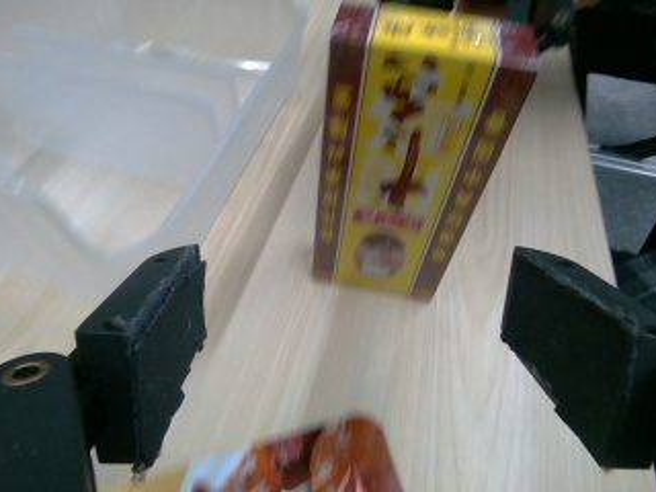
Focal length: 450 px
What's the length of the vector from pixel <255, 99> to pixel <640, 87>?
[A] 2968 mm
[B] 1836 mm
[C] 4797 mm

B

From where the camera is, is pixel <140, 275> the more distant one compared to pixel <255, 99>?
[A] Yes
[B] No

B

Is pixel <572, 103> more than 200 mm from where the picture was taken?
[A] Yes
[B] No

A

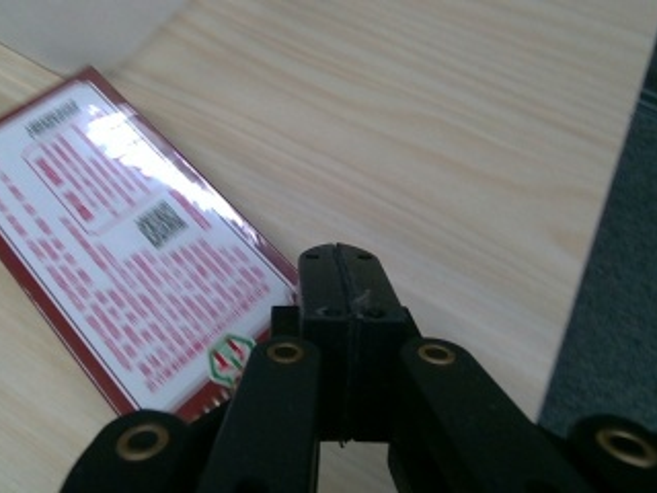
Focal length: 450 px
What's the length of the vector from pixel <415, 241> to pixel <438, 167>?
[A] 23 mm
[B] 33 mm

B

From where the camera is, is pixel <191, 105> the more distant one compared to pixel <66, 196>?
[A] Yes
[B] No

A

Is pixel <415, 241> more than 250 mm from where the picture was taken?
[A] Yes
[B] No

B

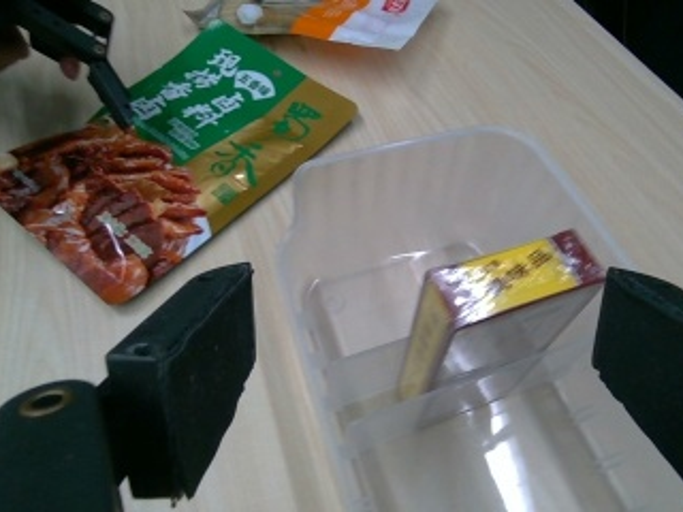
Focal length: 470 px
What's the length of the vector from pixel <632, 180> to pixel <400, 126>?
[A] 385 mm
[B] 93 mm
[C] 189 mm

C

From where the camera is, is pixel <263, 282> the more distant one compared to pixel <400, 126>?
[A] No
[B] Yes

A

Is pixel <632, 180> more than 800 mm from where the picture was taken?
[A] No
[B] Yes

A

